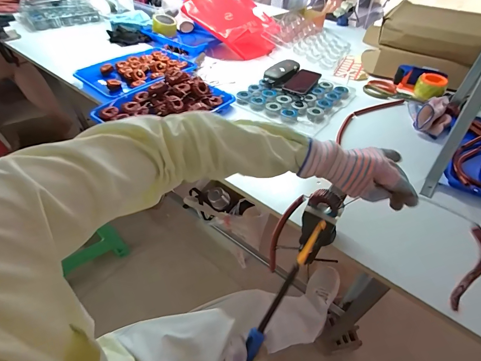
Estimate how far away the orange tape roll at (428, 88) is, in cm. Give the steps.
Opposite edges: (414, 87), (447, 87)
True size across the view ≈ 10.5 cm
Apparent size = 447 - 414 = 33 px
Focal length ≈ 270 px
Depth = focal length × true size / apparent size = 270 × 10.5 / 33 = 85.9 cm
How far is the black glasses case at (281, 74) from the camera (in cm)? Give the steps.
Opposite edges: (266, 81), (298, 62)
True size across the view ≈ 12.3 cm
Apparent size = √((298 - 266)² + (81 - 62)²) = 37 px
Depth = focal length × true size / apparent size = 270 × 12.3 / 37 = 89.8 cm
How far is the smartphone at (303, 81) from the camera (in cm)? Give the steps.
Opposite edges: (281, 88), (321, 75)
True size across the view ≈ 13.5 cm
Apparent size = √((321 - 281)² + (88 - 75)²) = 42 px
Depth = focal length × true size / apparent size = 270 × 13.5 / 42 = 86.8 cm
